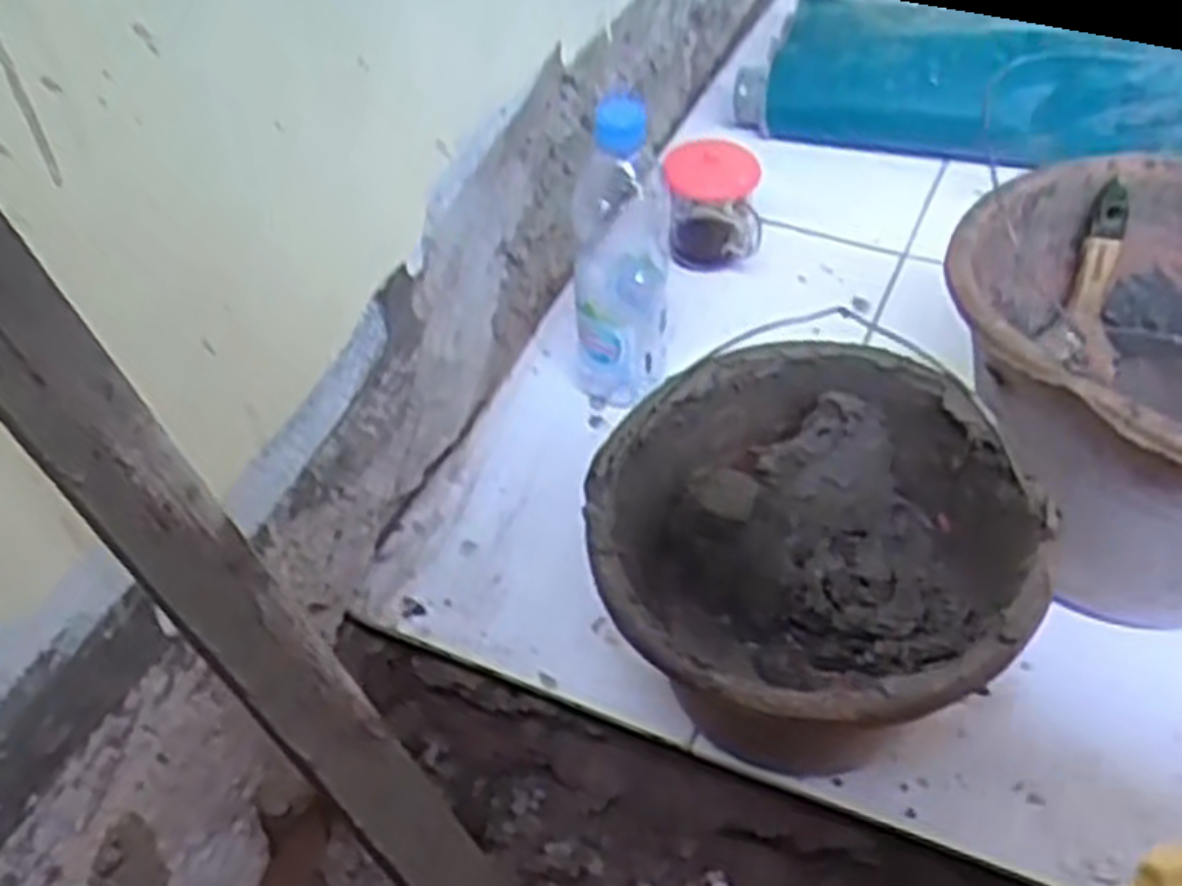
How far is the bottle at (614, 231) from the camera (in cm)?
82.8
